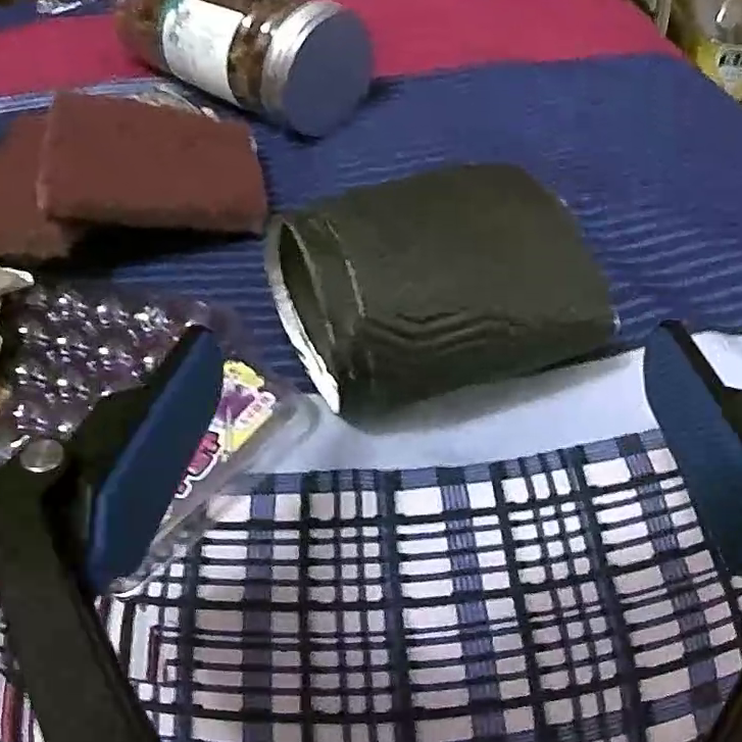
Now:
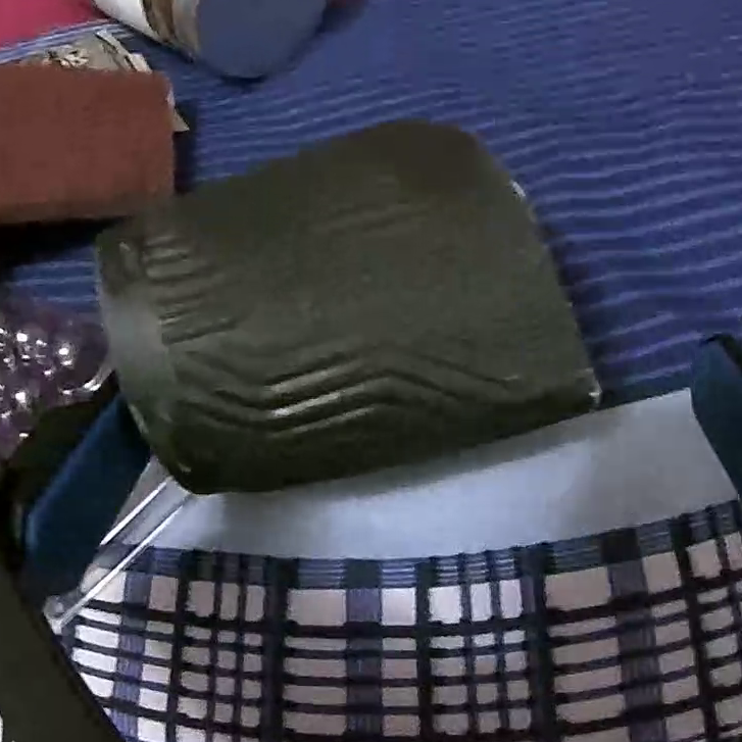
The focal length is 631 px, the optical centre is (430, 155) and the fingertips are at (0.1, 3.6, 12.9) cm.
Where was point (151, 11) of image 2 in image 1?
[235, 73]
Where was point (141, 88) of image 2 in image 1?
[231, 132]
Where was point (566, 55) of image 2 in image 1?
[564, 132]
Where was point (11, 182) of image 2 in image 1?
[137, 191]
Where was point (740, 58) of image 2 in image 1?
[688, 136]
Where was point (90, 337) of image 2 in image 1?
[215, 316]
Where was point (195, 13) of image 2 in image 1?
[285, 78]
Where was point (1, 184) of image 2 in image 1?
[129, 191]
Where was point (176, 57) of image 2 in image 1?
[241, 114]
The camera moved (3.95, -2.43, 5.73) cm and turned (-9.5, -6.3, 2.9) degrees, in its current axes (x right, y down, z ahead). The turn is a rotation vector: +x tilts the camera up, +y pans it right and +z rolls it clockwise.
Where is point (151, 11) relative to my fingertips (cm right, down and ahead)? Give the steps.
In image 1: (235, 73)
Lens distortion: too large to triangulate
Depth by eye ≈ 19.9 cm
Right of the camera ≈ -9.6 cm
Down from the camera ≈ -5.0 cm
Offset = (right, down, depth) − fingertips = (-9.6, -5.0, 19.9) − (0.1, 3.6, 12.9) = (-9.7, -8.6, 7.0) cm
Between the fingers? no
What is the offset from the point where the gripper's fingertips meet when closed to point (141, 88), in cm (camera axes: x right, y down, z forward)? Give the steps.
In image 1: (231, 132)
Lens distortion: too large to triangulate
Depth by eye ≈ 18.6 cm
Right of the camera ≈ -9.2 cm
Down from the camera ≈ -2.2 cm
Offset = (right, down, depth) − fingertips = (-9.2, -2.2, 18.6) − (0.1, 3.6, 12.9) = (-9.3, -5.8, 5.7) cm
Between the fingers? no
